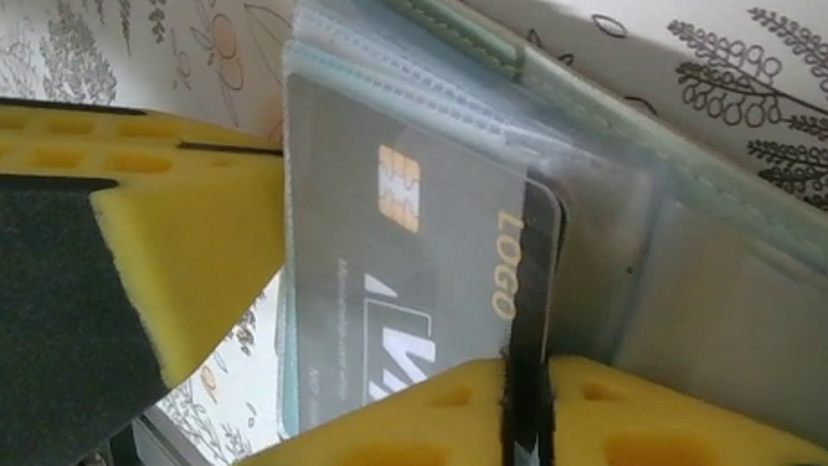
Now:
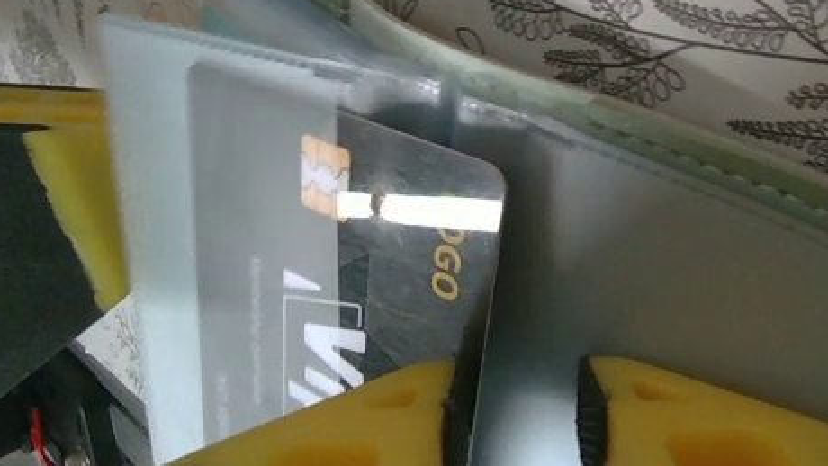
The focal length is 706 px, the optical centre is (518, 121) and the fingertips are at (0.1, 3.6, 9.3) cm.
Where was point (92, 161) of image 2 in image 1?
[165, 227]
